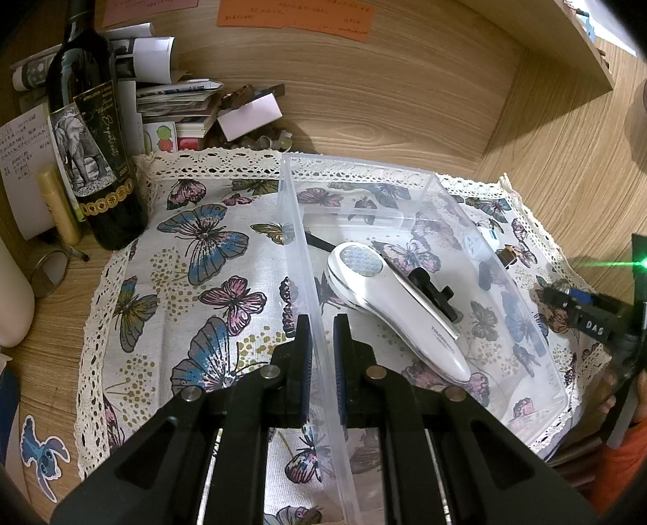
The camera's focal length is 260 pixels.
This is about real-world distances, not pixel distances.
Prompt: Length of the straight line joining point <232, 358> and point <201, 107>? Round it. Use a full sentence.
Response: Taking depth into account, point <232, 358> and point <201, 107> are 23 cm apart.

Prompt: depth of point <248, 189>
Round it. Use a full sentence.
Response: Along the camera's viewing axis, point <248, 189> is 27 cm out.

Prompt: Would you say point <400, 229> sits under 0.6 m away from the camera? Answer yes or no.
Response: yes

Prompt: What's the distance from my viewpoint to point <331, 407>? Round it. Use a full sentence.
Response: Point <331, 407> is at a depth of 9 cm.

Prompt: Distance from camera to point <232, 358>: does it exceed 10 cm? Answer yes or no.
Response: yes

